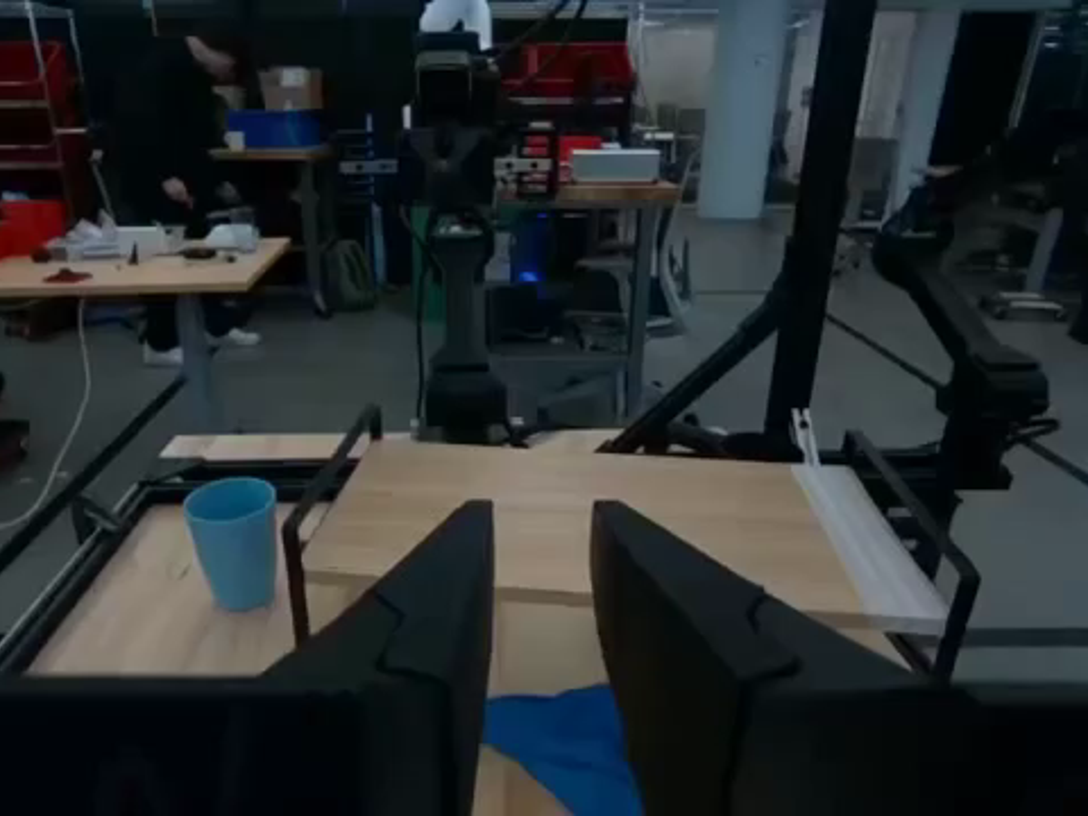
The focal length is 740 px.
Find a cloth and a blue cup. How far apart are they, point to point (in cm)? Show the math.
Cloth: pixel (556, 733), depth ~ 50.8 cm
Blue cup: pixel (234, 506), depth ~ 67.2 cm
Gap in the image plane ~ 31.1 cm
Depth gap = 67.2 - 50.8 = 16.4 cm
Straight-line distance = sqrt(gap in the image plane**2 + depth gap**2) = sqrt(31.1**2 + 16.4**2) = 35.2 cm
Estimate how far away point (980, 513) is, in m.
2.478
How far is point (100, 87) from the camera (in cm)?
422.8
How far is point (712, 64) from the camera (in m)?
4.994
